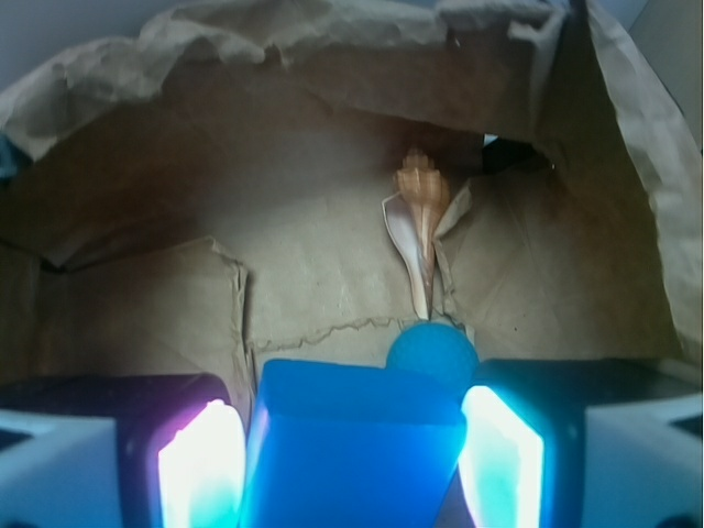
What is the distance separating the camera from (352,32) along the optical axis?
12.3cm

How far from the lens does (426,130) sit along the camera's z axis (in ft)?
0.602

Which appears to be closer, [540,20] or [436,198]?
[540,20]

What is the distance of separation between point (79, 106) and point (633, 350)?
0.212m

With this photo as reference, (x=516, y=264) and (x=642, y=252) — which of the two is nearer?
(x=642, y=252)

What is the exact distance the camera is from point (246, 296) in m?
0.184

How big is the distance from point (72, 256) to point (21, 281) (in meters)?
0.027

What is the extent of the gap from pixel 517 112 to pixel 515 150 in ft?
0.109

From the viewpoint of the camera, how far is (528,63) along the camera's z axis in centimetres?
12.9

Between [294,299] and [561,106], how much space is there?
14.5 centimetres

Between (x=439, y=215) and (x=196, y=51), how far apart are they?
0.400 feet

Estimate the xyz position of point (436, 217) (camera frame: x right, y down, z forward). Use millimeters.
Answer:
(49, -25, 174)

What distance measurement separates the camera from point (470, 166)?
19.4 centimetres

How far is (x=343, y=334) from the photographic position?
0.181m

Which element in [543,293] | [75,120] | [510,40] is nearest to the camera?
[75,120]

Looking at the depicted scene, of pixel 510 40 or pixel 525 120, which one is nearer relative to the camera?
pixel 510 40

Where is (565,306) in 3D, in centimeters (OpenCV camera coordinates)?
(11.7, 1.9, 17.8)

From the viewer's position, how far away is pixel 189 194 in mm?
186

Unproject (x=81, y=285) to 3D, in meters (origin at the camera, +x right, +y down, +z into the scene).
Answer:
(-0.130, 0.008, 0.180)

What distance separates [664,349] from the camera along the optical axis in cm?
11.7

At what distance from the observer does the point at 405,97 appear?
0.157 m

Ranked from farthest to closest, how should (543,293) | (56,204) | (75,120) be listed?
(543,293)
(56,204)
(75,120)

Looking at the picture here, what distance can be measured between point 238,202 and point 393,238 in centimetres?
8.4
